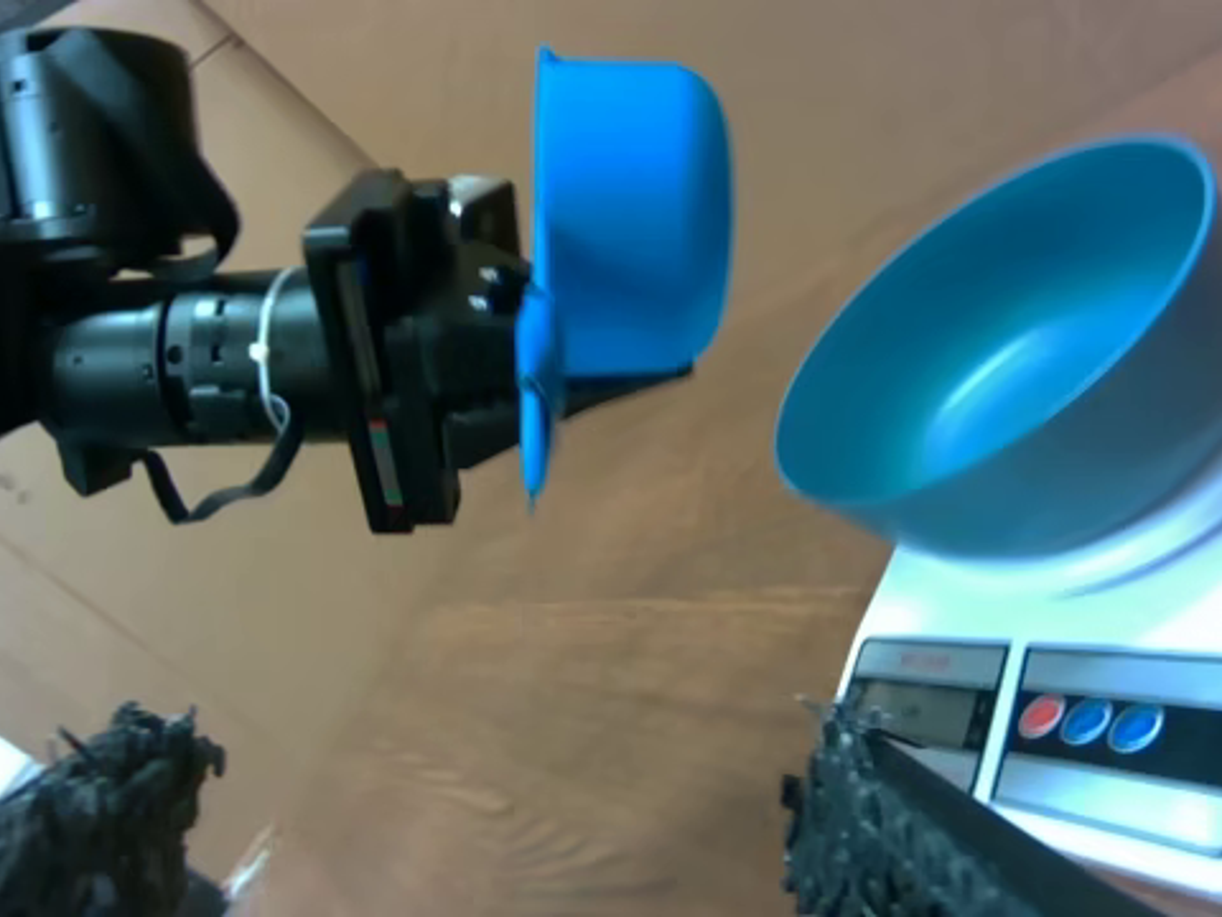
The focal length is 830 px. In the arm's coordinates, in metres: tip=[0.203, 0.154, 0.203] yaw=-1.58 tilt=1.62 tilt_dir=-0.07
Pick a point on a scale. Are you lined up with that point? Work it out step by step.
Scale: at (1093, 673)
Spot straight below the gripper: below the image
Offset right in the image ≈ 0.059 m
Offset up in the image ≈ 0.146 m
Image right, in the arm's axes = (cos(yaw), sin(yaw)) = (cos(-1.58), sin(-1.58)) = (-0.009, -1.000)
Image up, in the arm's axes = (-sin(yaw), cos(yaw)) = (1.000, -0.009)
Move = offset right · image right + offset up · image up = 0.059 · (-0.009, -1.000) + 0.146 · (1.000, -0.009) = (0.145, -0.060) m
Target = tip + move = (0.203, 0.154) + (0.145, -0.060) = (0.348, 0.094) m
Length of the move = √(0.145² + (-0.060)²) = 0.157 m
Lined up (within 0.02 m)? 0.157 ≥ 0.02, so no
